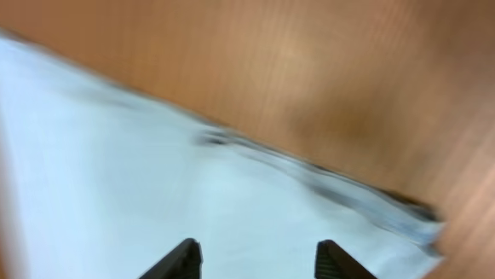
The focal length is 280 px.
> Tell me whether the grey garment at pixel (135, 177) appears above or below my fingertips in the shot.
above
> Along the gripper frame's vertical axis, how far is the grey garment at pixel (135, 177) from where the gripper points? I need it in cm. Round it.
down by 4
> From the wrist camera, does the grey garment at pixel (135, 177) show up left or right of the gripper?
left
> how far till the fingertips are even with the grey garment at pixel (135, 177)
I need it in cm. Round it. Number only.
13
